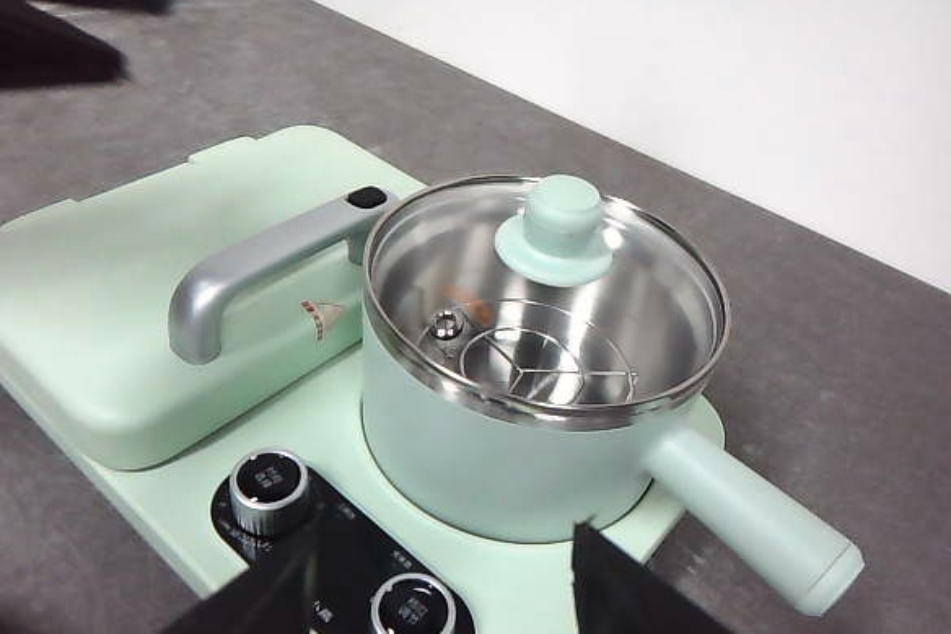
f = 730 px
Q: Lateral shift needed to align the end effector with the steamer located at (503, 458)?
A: 2.3 cm right
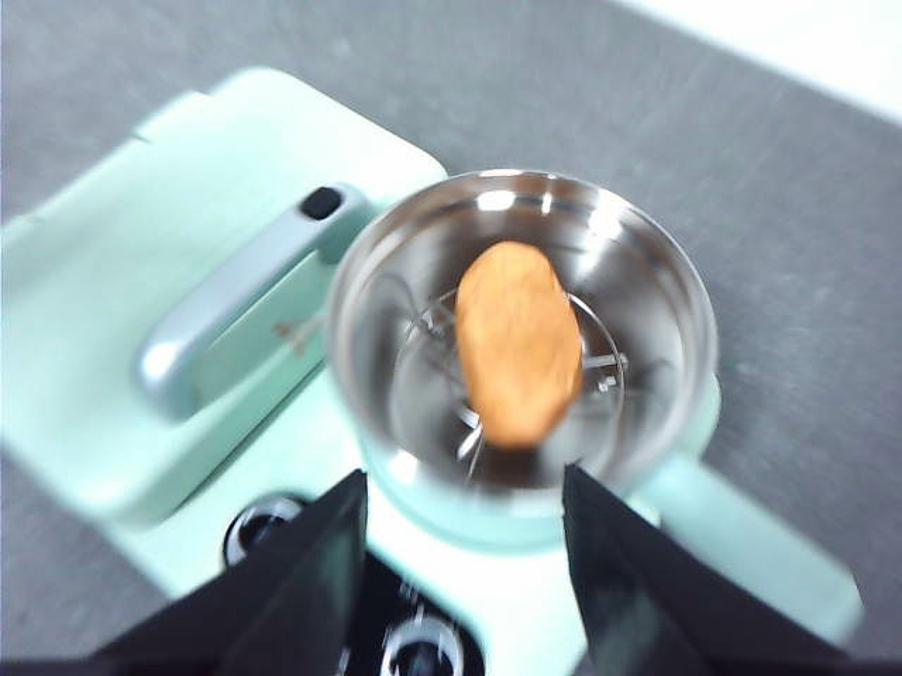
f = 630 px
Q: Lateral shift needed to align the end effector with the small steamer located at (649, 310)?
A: 7.8 cm right
